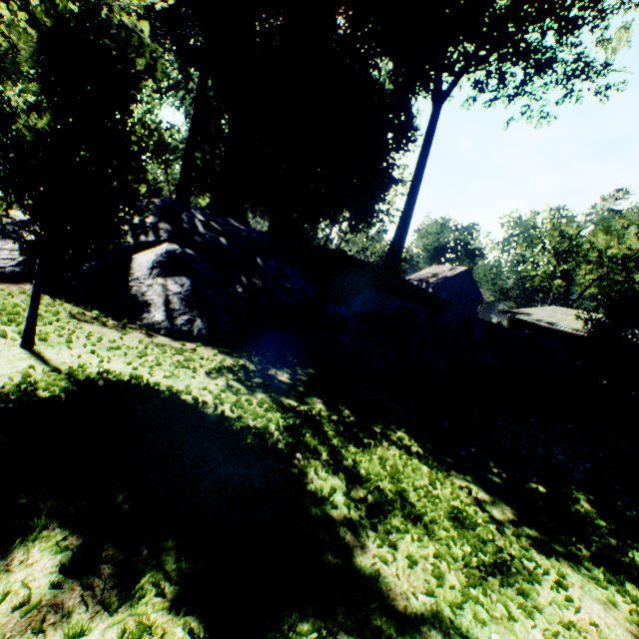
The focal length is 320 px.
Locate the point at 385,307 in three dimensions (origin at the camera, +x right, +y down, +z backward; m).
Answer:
(2.02, -0.38, -9.70)

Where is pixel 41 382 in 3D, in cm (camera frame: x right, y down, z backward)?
(-326, 74, -375)

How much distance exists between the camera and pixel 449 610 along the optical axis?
8.10ft

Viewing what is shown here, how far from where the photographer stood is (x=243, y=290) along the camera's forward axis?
8.35 metres

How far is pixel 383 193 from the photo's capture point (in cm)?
3048

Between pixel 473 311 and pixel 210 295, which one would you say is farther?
pixel 473 311

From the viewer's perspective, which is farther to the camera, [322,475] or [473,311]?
[473,311]

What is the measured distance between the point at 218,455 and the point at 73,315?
4.88 m

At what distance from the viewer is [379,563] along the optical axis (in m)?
2.73

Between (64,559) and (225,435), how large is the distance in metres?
1.91

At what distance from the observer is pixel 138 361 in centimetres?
519

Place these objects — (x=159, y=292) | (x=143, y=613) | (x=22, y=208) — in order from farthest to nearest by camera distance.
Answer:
(x=159, y=292)
(x=22, y=208)
(x=143, y=613)

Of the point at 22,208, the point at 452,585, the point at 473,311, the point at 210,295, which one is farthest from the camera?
the point at 473,311

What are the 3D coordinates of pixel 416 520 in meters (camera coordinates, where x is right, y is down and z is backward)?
(1.01, 2.09, -3.32)

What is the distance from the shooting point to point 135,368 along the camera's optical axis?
16.0 feet

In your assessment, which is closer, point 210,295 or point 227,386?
point 227,386

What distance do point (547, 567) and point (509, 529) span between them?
55cm

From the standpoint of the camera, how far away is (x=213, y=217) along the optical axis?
1022cm

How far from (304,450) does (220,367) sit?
8.48 feet

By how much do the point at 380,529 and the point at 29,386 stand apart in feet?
13.8

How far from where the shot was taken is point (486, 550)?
10.3 feet

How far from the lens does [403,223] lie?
14695 millimetres

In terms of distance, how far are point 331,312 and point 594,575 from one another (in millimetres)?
6698
